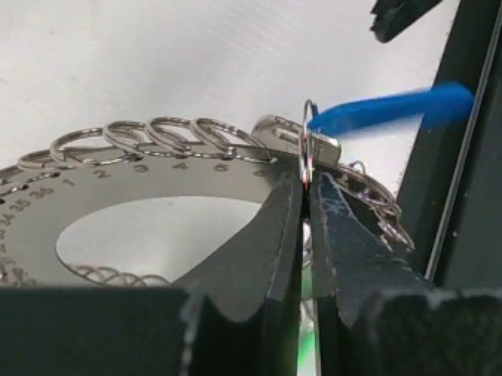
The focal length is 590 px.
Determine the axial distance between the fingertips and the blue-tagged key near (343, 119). 0.7in
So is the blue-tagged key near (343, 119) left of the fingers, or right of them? Right
